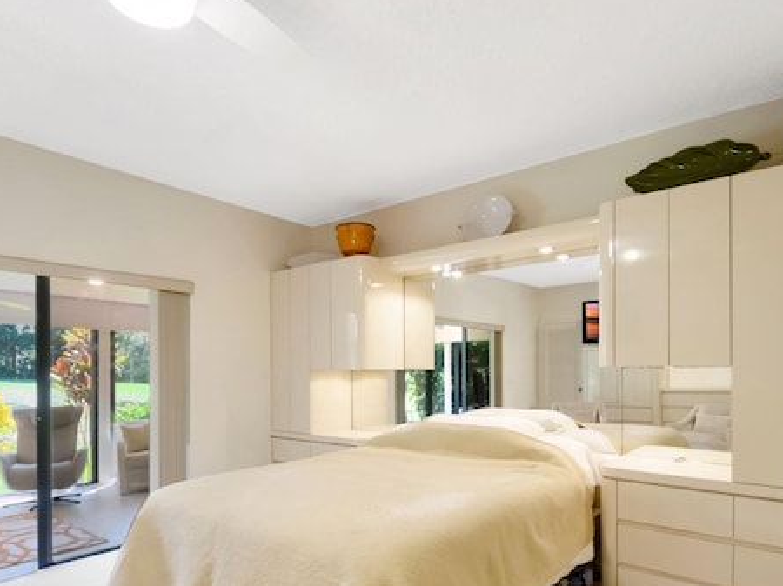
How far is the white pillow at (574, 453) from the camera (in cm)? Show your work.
Edge pixels: (546, 432), (598, 482)
Actual size ≈ 38.8 cm
Size in pixels = √((598 - 546)² + (482 - 432)²) = 72 px
Focal length ≈ 490 px
Distance from the camera = focal length × actual size / size in pixels = 490 × 38.8 / 72 = 264.1 cm
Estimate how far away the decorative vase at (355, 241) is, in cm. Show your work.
Edge pixels: (335, 236), (375, 236)
Actual size ≈ 31.3 cm
Size in pixels = 375 - 335 = 40 px
Distance from the camera = focal length × actual size / size in pixels = 490 × 31.3 / 40 = 383.4 cm
